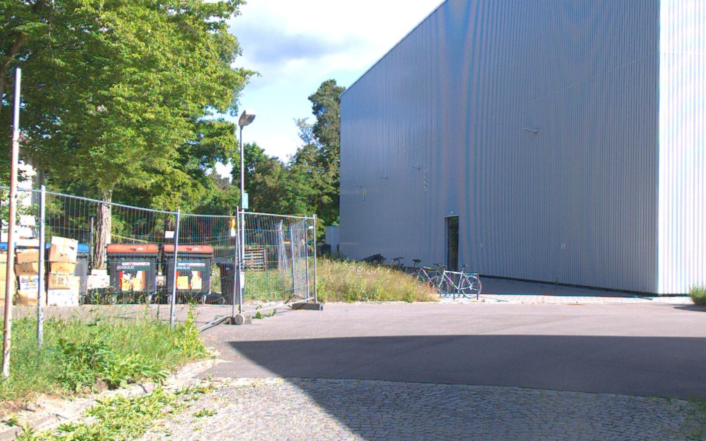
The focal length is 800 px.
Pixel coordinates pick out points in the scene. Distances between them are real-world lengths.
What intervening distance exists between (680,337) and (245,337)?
7477 millimetres

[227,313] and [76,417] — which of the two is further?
[227,313]

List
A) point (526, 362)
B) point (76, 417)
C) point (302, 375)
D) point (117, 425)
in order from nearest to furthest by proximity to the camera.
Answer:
1. point (117, 425)
2. point (76, 417)
3. point (302, 375)
4. point (526, 362)

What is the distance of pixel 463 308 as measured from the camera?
18.7 metres

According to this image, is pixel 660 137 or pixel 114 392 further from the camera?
pixel 660 137

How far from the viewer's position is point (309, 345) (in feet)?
39.3

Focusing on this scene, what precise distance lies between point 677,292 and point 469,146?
17533 mm

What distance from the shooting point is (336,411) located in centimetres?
736

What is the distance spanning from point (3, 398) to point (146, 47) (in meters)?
9.24

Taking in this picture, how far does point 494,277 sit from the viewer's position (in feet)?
121

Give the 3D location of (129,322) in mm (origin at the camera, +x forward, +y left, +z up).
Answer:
(9873, 2749, -1204)

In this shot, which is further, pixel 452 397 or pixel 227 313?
pixel 227 313

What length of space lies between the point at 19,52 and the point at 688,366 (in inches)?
658

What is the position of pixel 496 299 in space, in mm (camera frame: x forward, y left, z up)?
(22910, -4109, -2148)

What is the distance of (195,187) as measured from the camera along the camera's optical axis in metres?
59.6

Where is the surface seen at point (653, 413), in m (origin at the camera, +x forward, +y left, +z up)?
(7.37, -2.77, -1.69)

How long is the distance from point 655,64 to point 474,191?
15.7m

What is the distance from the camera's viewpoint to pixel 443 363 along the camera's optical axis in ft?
32.7

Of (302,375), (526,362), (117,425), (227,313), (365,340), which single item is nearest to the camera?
(117,425)

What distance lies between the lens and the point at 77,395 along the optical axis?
302 inches

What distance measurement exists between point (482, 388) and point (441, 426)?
178 centimetres

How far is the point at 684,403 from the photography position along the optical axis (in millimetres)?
7838

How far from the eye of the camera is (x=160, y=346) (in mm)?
9790
